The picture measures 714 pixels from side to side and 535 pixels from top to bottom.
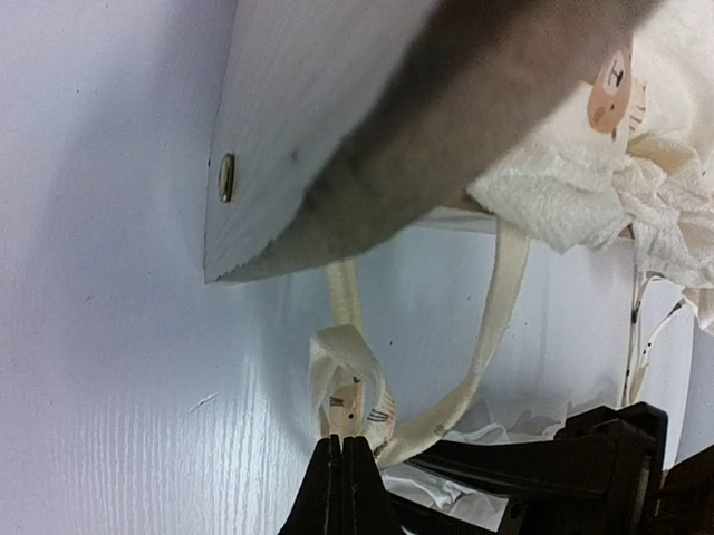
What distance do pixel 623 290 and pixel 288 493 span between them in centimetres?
38.2

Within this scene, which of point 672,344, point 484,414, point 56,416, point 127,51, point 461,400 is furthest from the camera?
point 672,344

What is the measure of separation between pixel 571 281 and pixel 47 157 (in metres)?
0.38

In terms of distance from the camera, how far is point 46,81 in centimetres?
14.2

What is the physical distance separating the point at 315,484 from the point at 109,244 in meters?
0.15

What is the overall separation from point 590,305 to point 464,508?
0.23 m

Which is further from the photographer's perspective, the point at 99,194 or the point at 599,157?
the point at 99,194

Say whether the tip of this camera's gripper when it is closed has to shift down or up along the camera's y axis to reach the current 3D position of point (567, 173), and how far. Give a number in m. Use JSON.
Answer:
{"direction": "up", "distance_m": 0.072}

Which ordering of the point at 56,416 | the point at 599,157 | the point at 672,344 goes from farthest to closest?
the point at 672,344, the point at 56,416, the point at 599,157

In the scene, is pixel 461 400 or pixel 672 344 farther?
pixel 672 344

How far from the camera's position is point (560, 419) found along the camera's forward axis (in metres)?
0.28

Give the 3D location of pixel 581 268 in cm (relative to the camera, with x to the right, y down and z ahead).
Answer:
(21.5, 0.6, 30.3)

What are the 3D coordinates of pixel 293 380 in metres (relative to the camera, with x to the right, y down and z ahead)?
(-0.027, 0.061, 0.188)

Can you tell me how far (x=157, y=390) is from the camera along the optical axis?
0.522 feet

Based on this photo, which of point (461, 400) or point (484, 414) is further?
point (484, 414)

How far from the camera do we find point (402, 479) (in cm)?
19.6

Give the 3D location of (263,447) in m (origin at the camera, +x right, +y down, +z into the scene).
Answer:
(-0.042, 0.096, 0.177)

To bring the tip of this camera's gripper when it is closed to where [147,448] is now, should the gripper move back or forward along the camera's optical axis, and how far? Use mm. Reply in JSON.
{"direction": "forward", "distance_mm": 60}

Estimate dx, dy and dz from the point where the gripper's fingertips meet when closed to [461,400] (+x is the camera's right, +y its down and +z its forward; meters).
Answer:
(0.033, -0.014, 0.006)

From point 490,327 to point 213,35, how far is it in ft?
0.68

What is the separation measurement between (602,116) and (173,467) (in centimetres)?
21.6

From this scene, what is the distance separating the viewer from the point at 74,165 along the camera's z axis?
150mm

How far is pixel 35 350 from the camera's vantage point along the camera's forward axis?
0.14m

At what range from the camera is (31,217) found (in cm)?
13.9

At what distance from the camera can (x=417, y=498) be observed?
0.19 meters

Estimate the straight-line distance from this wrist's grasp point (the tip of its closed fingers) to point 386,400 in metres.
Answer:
0.02

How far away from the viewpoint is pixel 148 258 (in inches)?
6.45
